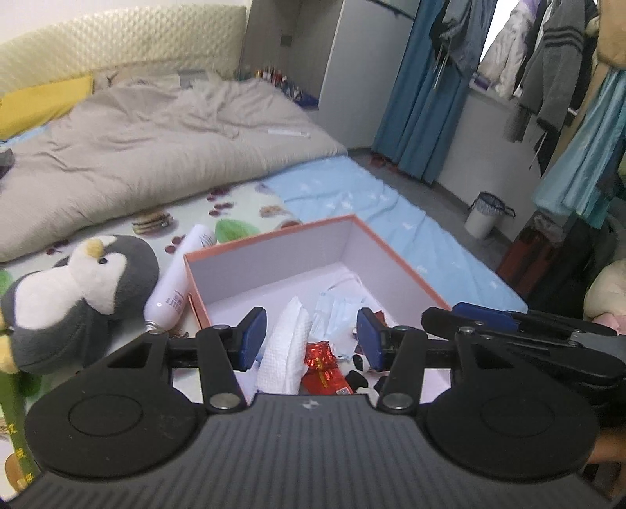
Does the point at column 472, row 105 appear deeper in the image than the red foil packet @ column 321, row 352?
Yes.
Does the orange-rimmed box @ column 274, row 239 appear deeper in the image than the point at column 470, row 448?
Yes.
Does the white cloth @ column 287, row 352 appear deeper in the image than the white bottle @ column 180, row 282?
No.
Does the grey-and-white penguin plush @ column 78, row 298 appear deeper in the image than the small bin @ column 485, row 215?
No.
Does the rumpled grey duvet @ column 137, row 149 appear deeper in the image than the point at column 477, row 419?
Yes.
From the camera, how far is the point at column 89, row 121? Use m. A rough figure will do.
0.71 metres, roughly.
